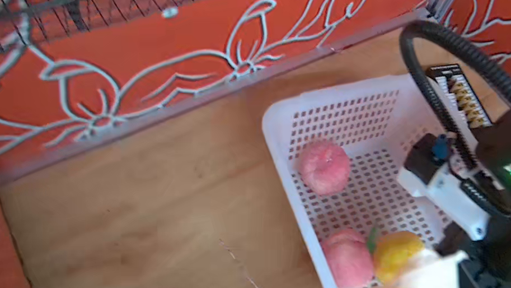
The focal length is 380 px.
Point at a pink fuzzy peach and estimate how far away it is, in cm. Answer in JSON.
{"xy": [322, 161], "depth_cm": 48.4}
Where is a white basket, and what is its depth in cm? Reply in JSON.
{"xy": [374, 115], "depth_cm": 53.3}
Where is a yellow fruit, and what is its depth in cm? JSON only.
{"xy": [396, 245], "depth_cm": 44.9}
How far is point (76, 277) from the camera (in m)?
0.436
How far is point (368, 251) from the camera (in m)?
0.463
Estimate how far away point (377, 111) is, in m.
0.531
